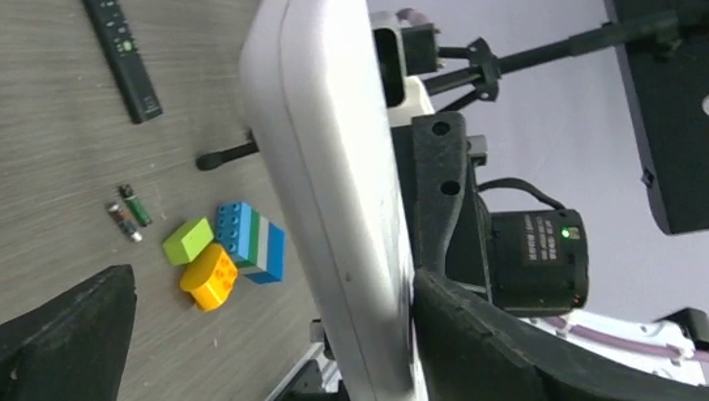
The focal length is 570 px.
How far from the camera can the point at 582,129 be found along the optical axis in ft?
2.677

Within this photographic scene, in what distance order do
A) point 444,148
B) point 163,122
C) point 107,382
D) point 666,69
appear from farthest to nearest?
point 666,69, point 163,122, point 444,148, point 107,382

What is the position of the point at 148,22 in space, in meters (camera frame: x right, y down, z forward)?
(-0.217, -0.187, 0.570)

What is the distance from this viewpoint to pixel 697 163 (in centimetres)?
59.3

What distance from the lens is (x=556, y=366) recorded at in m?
0.082

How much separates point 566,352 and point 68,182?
43.4cm

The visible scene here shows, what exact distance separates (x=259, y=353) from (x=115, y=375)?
21.72 inches

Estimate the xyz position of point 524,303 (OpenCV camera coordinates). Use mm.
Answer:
(91, 56, 321)

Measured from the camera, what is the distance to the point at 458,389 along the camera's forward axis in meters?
0.111

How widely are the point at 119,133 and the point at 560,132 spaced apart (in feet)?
1.958

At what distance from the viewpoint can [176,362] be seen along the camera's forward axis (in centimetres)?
51.5

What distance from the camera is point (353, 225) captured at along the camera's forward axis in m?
0.099

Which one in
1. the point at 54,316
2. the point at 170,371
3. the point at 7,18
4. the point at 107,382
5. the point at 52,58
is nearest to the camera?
the point at 54,316

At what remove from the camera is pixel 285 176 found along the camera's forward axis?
0.300 ft

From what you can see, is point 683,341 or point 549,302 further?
point 683,341

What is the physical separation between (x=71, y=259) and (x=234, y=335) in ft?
0.771

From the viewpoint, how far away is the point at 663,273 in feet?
2.713

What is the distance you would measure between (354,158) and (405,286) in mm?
55

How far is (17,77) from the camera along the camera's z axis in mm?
404

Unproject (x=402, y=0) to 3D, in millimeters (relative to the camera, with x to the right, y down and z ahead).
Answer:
(67, -291, 837)

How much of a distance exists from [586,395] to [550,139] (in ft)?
2.646

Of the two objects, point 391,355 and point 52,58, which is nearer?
point 391,355

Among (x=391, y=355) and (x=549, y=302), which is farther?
(x=549, y=302)
